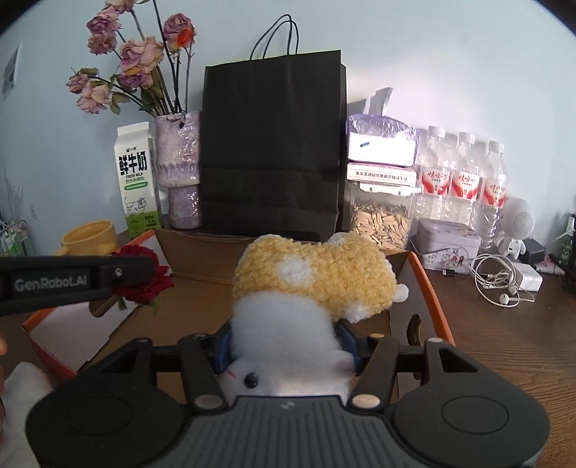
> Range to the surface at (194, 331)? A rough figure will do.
0.26 meters.
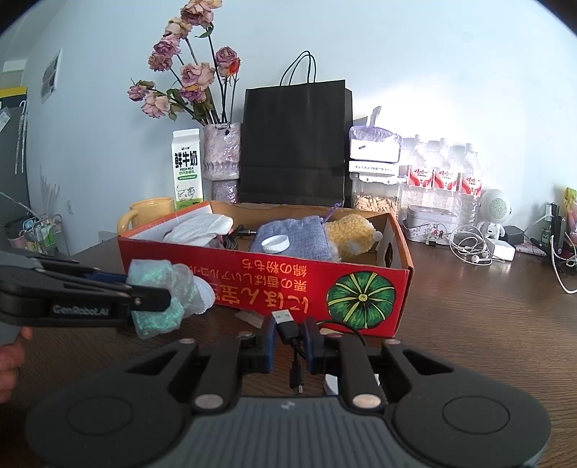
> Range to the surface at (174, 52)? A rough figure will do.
0.44 meters.
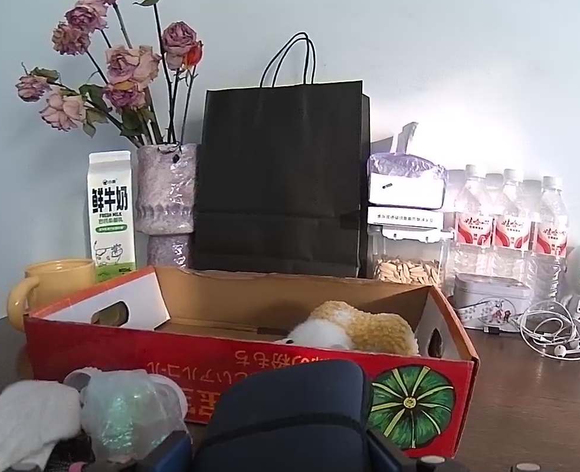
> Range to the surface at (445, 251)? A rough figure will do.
0.57 meters.
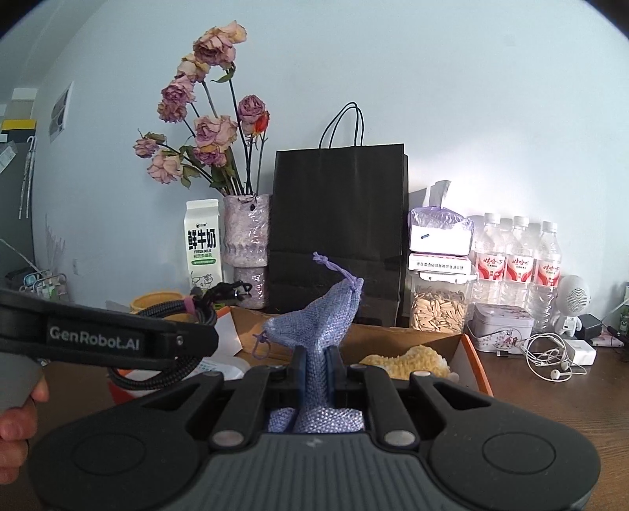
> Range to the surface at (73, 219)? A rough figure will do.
1.11 meters.
